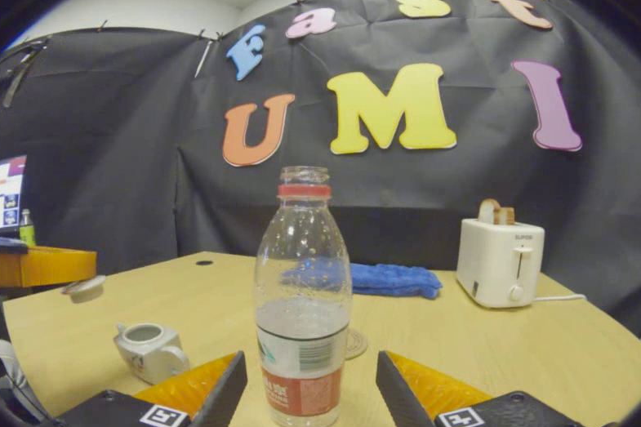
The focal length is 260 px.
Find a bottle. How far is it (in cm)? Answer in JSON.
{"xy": [301, 288], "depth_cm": 13.6}
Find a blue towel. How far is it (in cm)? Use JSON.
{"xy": [385, 280], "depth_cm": 53.9}
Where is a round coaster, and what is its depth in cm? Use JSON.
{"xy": [356, 339], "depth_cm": 33.6}
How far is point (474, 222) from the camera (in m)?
0.472
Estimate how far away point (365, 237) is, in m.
0.728
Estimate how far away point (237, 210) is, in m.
0.967
